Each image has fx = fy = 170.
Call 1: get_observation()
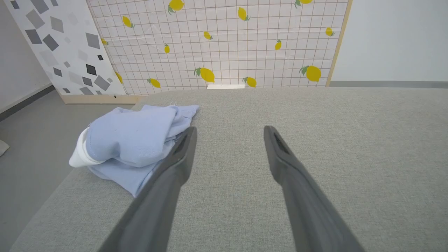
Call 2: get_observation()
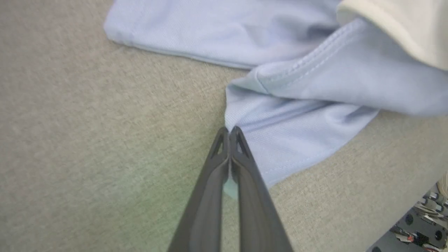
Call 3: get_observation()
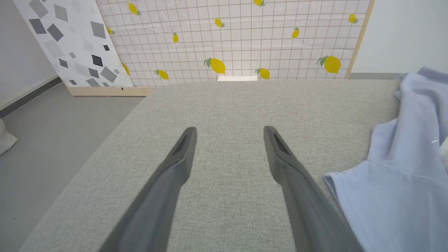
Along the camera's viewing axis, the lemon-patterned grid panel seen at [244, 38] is 83.7 centimeters out.
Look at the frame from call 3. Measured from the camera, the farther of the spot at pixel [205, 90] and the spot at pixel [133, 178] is the spot at pixel [205, 90].
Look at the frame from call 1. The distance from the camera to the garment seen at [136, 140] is 22.2 centimeters.
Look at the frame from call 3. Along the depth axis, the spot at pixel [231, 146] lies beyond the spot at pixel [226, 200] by 6.0 centimeters.
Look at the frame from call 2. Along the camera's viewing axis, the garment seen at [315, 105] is 12.2 centimeters out.
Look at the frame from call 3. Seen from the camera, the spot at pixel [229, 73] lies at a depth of 96.4 centimeters.
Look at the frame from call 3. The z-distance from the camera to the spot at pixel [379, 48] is 94.0 centimeters.
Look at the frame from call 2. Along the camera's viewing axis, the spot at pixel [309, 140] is 11.9 centimeters out.
